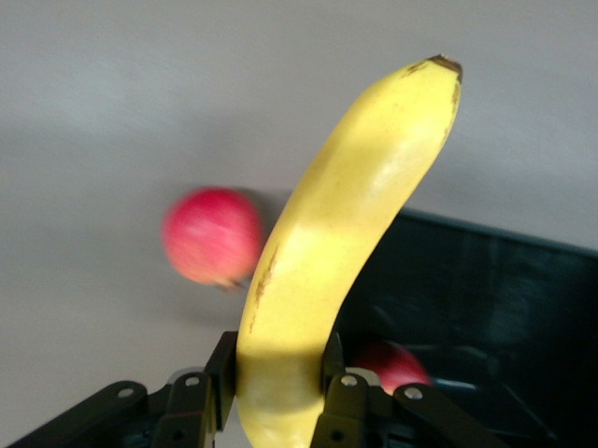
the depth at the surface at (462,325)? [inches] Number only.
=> 14
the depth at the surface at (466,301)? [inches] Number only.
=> 14
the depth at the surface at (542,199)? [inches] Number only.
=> 13
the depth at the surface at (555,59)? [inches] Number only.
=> 12
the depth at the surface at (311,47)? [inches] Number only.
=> 12
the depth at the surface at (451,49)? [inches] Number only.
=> 12
